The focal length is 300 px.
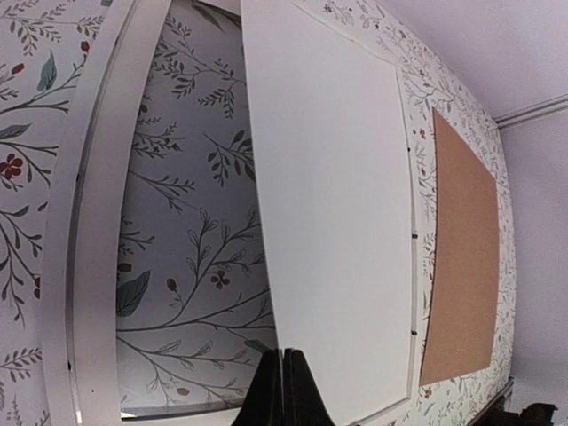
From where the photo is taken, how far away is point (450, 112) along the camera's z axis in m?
0.468

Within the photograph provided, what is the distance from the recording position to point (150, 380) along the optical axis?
0.504 ft

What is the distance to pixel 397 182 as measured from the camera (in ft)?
1.022

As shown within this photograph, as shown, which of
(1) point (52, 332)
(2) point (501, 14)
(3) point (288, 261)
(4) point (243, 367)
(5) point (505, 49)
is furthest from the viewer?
(5) point (505, 49)

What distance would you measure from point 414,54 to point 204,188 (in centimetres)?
43.5

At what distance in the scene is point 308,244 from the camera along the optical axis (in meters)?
0.230

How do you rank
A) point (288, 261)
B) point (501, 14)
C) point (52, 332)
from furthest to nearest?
point (501, 14), point (288, 261), point (52, 332)

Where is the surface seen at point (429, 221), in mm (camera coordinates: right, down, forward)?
(189, 16, 353)

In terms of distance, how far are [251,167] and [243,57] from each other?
99 mm

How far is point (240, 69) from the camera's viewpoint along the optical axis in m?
0.229

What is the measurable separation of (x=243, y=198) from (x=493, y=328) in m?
0.568

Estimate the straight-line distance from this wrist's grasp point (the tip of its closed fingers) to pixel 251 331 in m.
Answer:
0.112

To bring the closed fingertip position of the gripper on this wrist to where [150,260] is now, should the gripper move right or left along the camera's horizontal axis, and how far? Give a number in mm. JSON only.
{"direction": "left", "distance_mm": 79}

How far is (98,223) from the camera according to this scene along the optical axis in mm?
153

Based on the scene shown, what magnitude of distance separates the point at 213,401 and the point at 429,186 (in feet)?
1.143

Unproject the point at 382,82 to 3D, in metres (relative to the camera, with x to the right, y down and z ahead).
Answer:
(0.125, -0.155, 0.336)

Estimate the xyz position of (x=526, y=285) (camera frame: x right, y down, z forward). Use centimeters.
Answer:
(62.8, 19.6, 58.1)

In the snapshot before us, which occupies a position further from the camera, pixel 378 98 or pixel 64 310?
pixel 378 98

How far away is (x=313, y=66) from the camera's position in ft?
0.887

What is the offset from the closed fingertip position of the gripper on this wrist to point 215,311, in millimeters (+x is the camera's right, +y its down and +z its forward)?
(-43, 15, 93)

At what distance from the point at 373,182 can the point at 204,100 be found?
175mm

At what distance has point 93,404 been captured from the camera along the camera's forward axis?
129 millimetres

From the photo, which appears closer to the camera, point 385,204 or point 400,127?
point 385,204

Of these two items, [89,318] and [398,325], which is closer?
[89,318]

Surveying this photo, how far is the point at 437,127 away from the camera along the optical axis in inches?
16.34

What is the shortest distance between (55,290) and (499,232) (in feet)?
2.358

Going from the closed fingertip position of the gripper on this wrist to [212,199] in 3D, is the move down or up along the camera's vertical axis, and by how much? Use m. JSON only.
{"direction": "up", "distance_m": 0.058}
